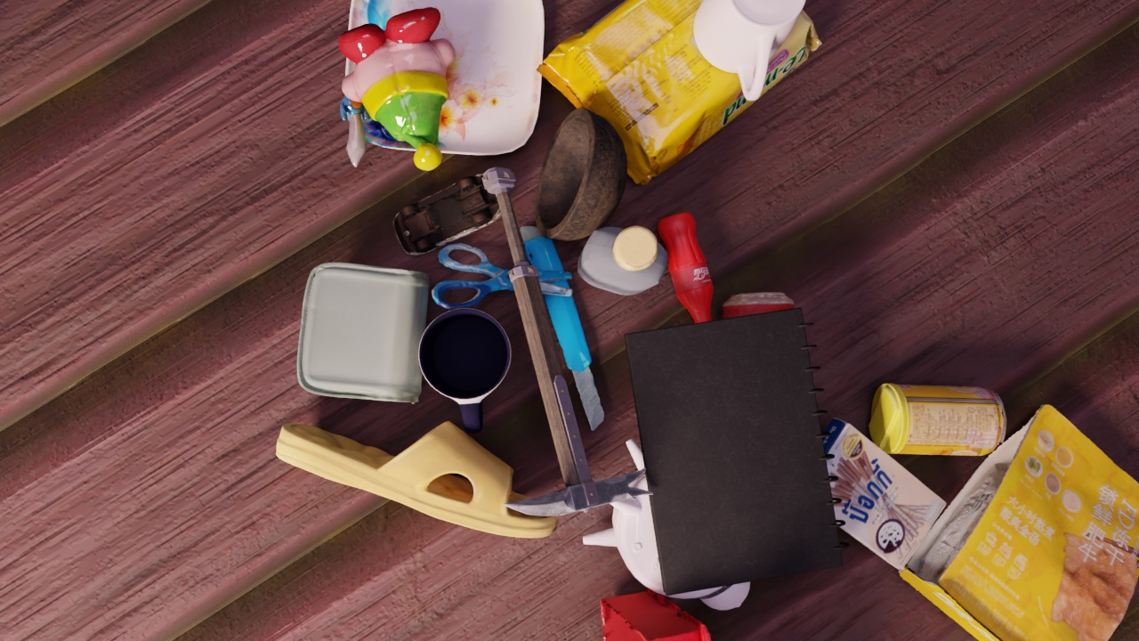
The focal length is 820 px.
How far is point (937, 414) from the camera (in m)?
0.75
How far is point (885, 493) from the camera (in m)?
0.76
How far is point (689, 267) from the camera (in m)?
0.77
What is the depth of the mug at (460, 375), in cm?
74.4
